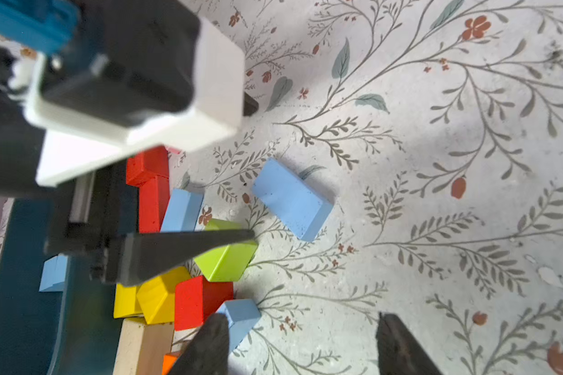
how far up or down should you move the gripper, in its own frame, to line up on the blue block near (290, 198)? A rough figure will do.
Down: 3 centimetres

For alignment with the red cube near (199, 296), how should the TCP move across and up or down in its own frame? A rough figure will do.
Left: 7 centimetres, down: 8 centimetres

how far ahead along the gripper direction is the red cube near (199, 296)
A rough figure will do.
9 centimetres

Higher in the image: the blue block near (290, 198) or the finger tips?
The blue block near (290, 198)

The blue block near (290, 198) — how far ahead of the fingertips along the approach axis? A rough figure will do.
11 centimetres

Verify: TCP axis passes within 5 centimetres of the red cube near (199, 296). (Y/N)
N

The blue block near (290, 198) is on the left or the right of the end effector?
Left

